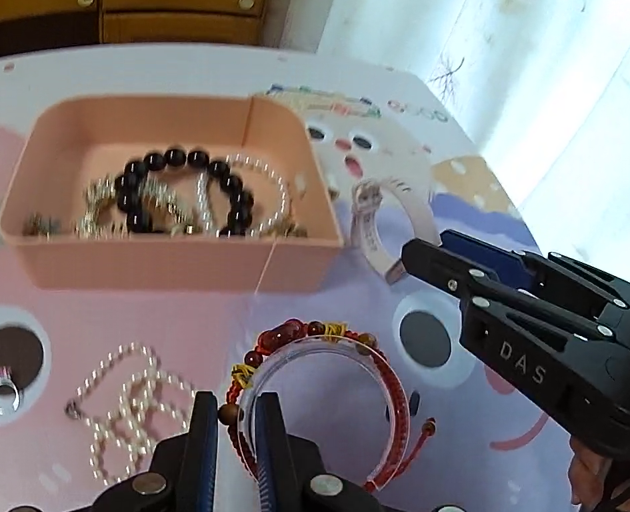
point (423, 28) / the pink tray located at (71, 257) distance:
0.517 meters.
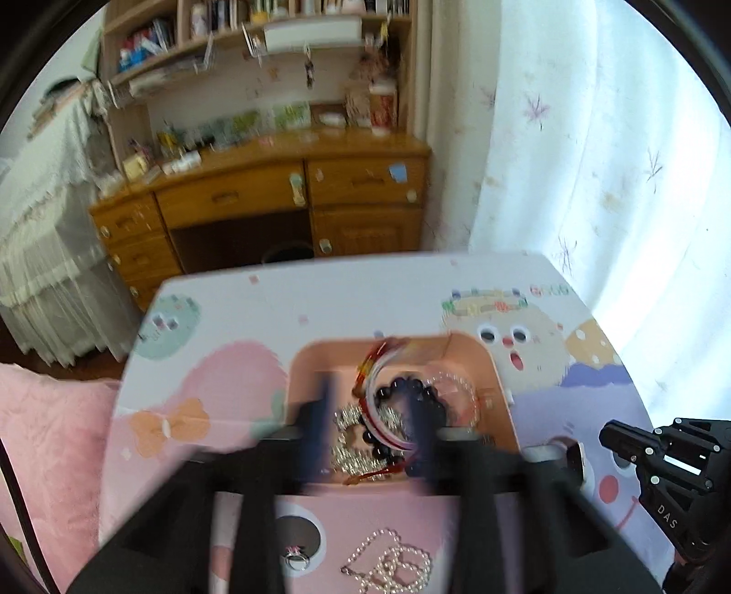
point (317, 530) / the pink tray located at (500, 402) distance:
0.182 meters.
